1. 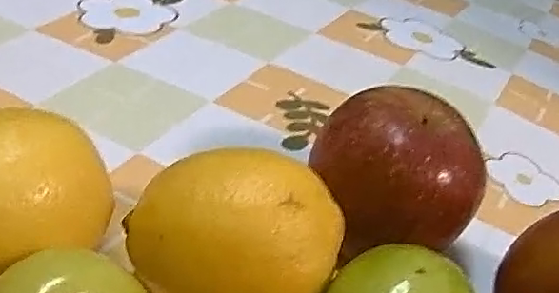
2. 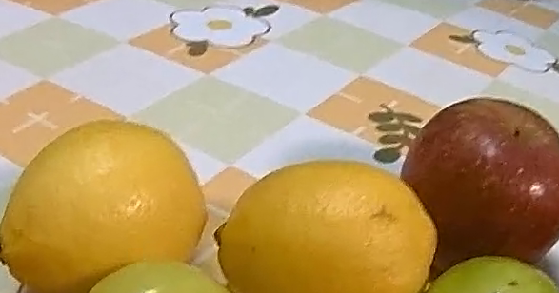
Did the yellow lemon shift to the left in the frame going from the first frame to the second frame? No
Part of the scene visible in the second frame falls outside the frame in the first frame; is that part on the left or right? Left
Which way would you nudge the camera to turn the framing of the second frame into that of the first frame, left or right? Right
